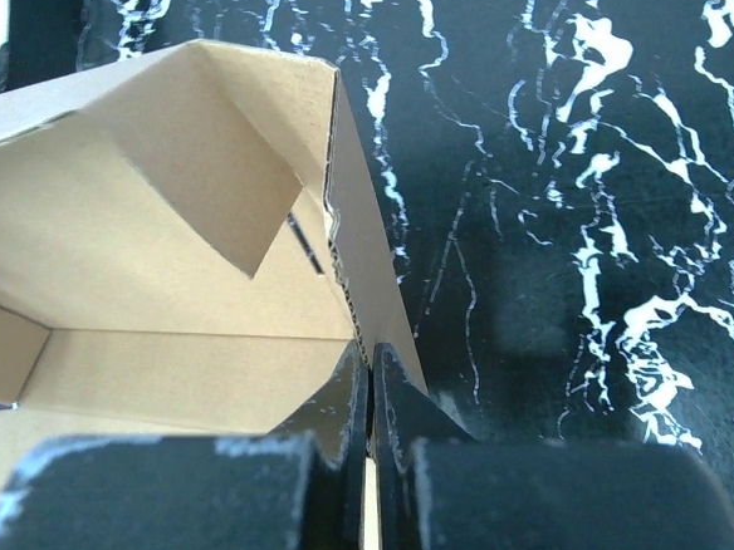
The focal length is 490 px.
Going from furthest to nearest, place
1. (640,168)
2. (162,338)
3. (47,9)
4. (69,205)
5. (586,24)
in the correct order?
(47,9) → (162,338) → (586,24) → (640,168) → (69,205)

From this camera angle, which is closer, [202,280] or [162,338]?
[202,280]

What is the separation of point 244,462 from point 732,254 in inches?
9.88

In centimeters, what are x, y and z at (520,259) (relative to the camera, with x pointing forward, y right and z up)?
(25.5, 8.0, 0.8)

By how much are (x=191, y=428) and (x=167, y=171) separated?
199mm

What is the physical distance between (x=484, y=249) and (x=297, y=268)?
0.103 meters

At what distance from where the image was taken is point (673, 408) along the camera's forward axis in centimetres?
21.6

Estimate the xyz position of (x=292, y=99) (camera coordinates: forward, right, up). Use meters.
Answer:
(0.142, -0.021, 0.050)

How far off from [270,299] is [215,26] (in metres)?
0.243

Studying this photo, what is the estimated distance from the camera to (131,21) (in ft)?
1.381

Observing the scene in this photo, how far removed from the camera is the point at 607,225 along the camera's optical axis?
0.784 feet

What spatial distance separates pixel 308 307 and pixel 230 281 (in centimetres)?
4.1

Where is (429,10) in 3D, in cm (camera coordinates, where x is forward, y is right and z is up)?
(29.9, 3.8, 16.0)

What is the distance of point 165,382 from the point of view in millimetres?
306

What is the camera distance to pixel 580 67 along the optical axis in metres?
0.255

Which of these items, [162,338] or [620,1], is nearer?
[620,1]

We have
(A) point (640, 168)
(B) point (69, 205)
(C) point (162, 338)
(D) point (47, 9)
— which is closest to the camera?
(B) point (69, 205)

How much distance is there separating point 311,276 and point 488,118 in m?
0.136

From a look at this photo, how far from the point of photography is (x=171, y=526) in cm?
3.0

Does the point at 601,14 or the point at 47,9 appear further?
the point at 47,9

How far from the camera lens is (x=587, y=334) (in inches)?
9.28

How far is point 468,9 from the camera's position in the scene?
0.944ft

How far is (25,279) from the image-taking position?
296 mm
